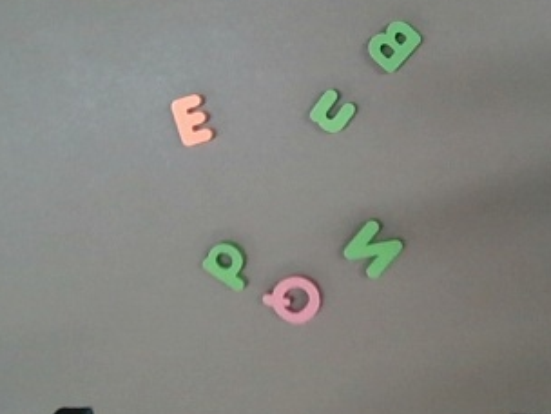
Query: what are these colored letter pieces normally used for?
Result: learning letters and spelling
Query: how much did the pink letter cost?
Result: Can't tell the pink letter's price from a photo.
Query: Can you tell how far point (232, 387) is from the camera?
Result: Roughly 508 millimeters.
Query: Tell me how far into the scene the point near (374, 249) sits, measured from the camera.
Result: Roughly 475 millimeters.
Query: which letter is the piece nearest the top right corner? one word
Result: B
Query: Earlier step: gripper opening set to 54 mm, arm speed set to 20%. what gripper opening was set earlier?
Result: 54 mm
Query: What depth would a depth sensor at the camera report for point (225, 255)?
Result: Roughly 491 millimeters.
